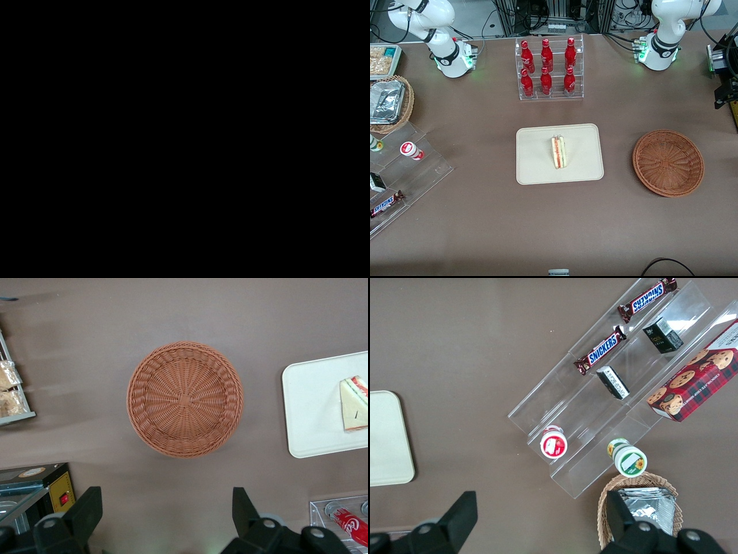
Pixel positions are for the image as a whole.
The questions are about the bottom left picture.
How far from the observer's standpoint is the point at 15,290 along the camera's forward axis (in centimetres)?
56.8

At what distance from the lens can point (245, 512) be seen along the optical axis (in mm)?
115

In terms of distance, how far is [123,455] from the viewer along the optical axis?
644mm

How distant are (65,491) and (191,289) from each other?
0.63 meters

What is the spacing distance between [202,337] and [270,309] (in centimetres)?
18.9

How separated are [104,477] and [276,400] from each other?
53.8cm

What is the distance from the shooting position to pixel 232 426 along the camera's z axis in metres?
0.57

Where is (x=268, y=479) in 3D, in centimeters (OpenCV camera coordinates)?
(24.5, 17.8, 65.4)

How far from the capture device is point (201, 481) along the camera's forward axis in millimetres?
656

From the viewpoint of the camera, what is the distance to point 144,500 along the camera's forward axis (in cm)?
66.9

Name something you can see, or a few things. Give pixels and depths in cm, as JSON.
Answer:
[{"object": "tray", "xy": [310, 410], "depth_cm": 61.6}, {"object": "sandwich", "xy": [355, 401], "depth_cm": 58.0}, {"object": "basket", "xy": [184, 399], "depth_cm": 60.2}]

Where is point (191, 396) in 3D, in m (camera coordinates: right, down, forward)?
(0.017, -0.061, 0.599)

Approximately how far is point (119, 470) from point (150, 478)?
0.09m

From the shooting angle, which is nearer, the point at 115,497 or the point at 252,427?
the point at 252,427

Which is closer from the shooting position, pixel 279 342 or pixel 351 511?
pixel 279 342

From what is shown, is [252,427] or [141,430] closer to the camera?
[141,430]

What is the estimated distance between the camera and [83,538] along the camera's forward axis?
0.400 feet

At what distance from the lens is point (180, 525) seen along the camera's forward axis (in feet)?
2.24
